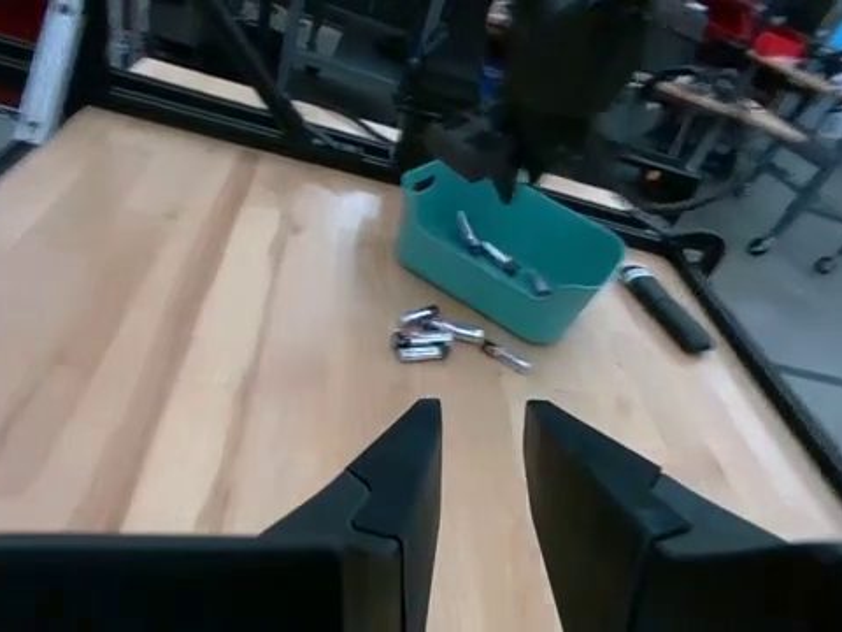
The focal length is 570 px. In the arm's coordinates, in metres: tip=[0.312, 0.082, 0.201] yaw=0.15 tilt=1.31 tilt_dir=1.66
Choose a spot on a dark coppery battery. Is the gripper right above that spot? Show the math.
Dark coppery battery: pixel (421, 315)
Where the gripper would land: below the picture
Offset right in the picture ≈ 0.031 m
Offset up in the picture ≈ 0.317 m
Picture right, in the arm's axes = (cos(yaw), sin(yaw)) = (cos(0.15), sin(0.15)) = (0.989, 0.149)
Picture up, in the arm's axes = (-sin(yaw), cos(yaw)) = (-0.149, 0.989)
Move = offset right × picture right + offset up × picture up = 0.031 × (0.989, 0.149) + 0.317 × (-0.149, 0.989) = (-0.017, 0.318) m
Target = tip + move = (0.312, 0.082) + (-0.017, 0.318) = (0.295, 0.400) m
Distance to move = √((-0.017)² + 0.318²) = 0.318 m
Lined up (within 0.02 m)? 0.318 ≥ 0.02, so no
